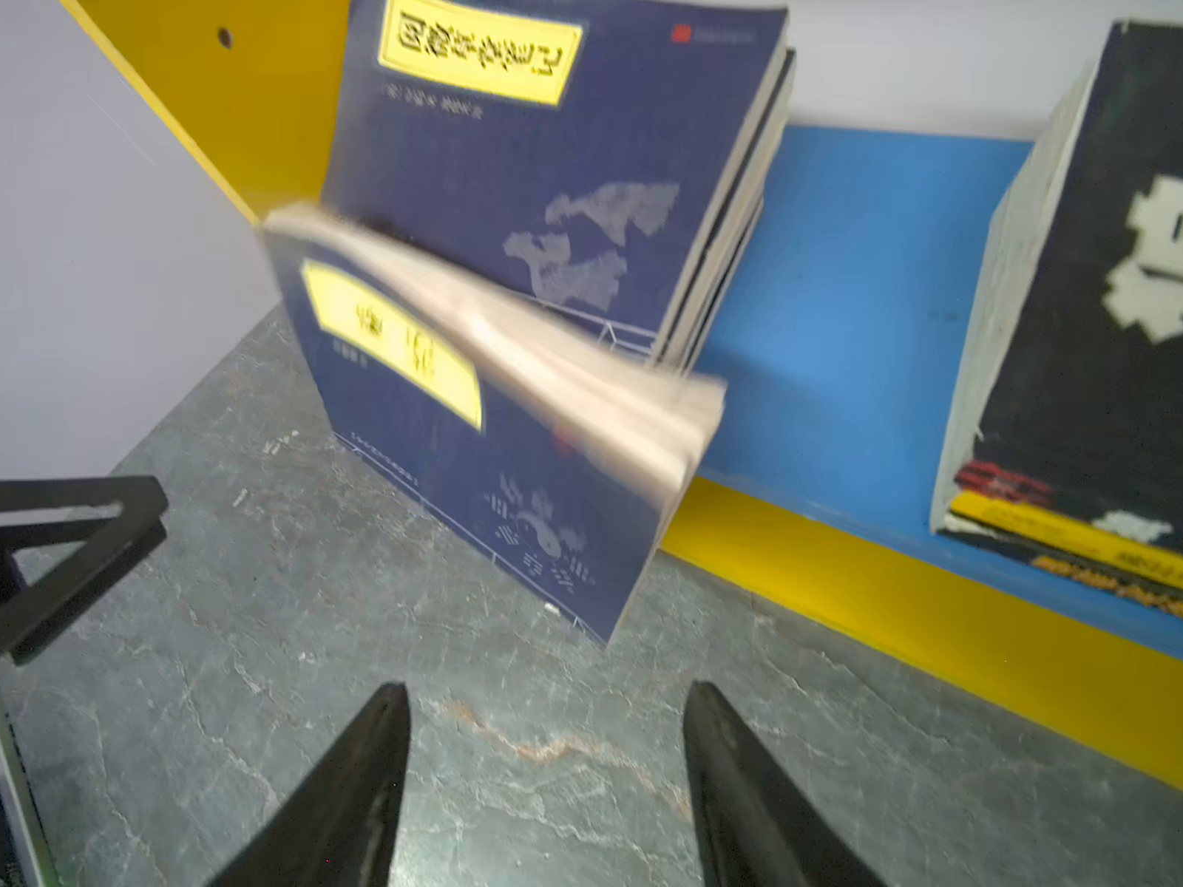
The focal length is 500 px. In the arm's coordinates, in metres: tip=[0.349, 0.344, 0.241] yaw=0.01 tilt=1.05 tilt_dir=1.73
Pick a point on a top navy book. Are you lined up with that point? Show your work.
Top navy book: at (544, 131)
Spot straight below the gripper: (643, 741)
Offset right in the picture ≈ 0.002 m
Offset up in the picture ≈ 0.195 m
Picture right, in the arm's axes = (cos(yaw), sin(yaw)) = (cos(0.01), sin(0.01)) = (1.000, 0.010)
Picture up, in the arm's axes = (-sin(yaw), cos(yaw)) = (-0.010, 1.000)
Move = offset right * picture right + offset up * picture up = 0.002 * (1.000, 0.010) + 0.195 * (-0.010, 1.000) = (0.000, 0.195) m
Goal = tip + move = (0.349, 0.344) + (0.000, 0.195) = (0.349, 0.539) m
Length of the move = sqrt(0.000^2 + 0.195^2) = 0.195 m
Lined up (within 0.02 m)? 0.195 >= 0.02, so no
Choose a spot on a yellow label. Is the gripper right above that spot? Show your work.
Yellow label: at (500, 53)
Spot straight below the gripper: (643, 741)
Offset right in the picture ≈ -0.013 m
Offset up in the picture ≈ 0.232 m
Picture right, in the arm's axes = (cos(yaw), sin(yaw)) = (cos(0.01), sin(0.01)) = (1.000, 0.010)
Picture up, in the arm's axes = (-sin(yaw), cos(yaw)) = (-0.010, 1.000)
Move = offset right * picture right + offset up * picture up = -0.013 * (1.000, 0.010) + 0.232 * (-0.010, 1.000) = (-0.015, 0.232) m
Goal = tip + move = (0.349, 0.344) + (-0.015, 0.232) = (0.334, 0.576) m
Length of the move = sqrt((-0.015)^2 + 0.232^2) = 0.232 m
Lined up (within 0.02 m)? 0.232 >= 0.02, so no
